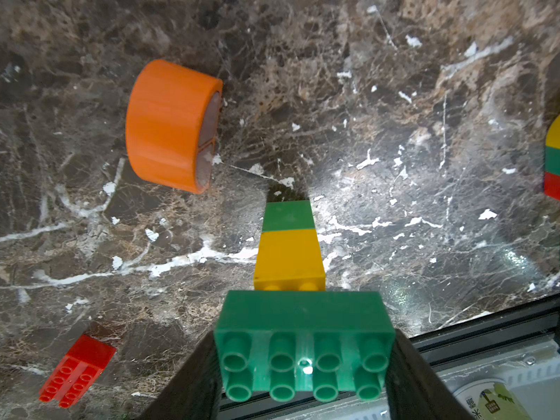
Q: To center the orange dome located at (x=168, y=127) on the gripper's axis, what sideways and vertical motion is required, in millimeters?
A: left: 62 mm, up: 71 mm
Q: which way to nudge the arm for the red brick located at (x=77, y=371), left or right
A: left
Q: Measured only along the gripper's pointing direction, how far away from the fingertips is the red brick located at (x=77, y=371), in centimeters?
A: 5.9 cm
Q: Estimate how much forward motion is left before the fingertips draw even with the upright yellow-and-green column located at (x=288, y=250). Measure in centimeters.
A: 3.6 cm
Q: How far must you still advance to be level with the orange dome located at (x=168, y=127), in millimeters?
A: 52 mm
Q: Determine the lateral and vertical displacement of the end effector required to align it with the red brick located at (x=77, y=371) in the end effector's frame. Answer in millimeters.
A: left: 193 mm, down: 119 mm
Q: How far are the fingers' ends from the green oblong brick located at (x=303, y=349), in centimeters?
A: 1.5 cm
